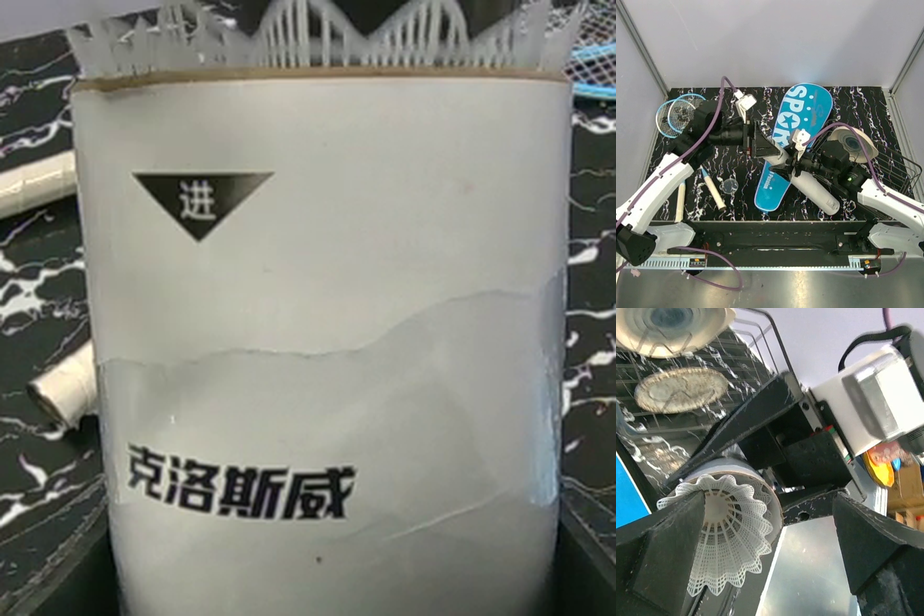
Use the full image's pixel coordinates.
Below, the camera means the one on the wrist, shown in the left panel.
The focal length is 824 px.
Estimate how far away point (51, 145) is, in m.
0.553
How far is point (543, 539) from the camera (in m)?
0.099
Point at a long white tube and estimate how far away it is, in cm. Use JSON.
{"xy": [323, 407], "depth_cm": 7.7}
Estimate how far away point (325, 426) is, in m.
0.078
